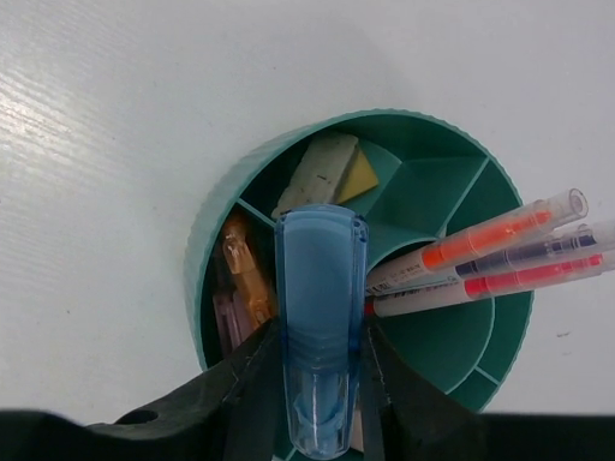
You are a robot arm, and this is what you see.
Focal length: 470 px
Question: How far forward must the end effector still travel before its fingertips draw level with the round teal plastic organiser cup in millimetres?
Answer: 81 millimetres

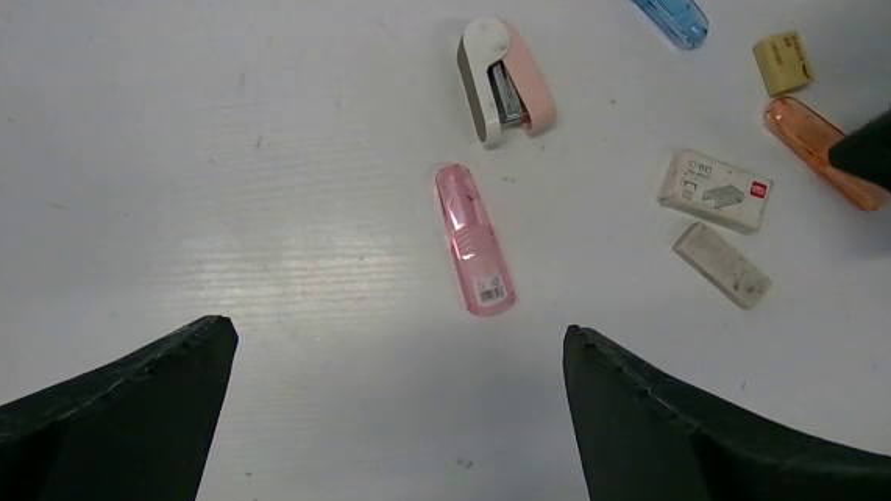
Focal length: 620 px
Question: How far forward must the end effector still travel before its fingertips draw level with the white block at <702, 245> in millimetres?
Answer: 145 millimetres

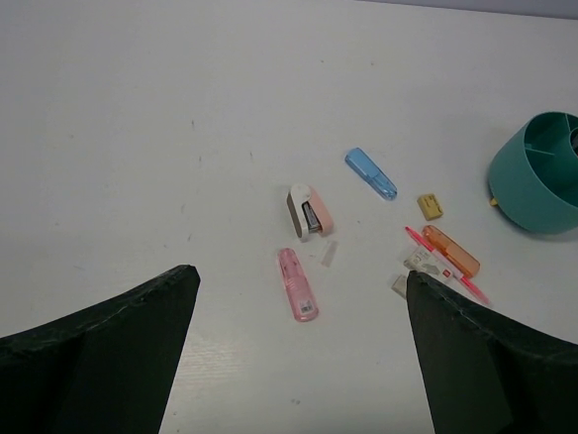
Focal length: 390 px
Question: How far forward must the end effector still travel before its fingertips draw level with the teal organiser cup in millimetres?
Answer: 244 millimetres

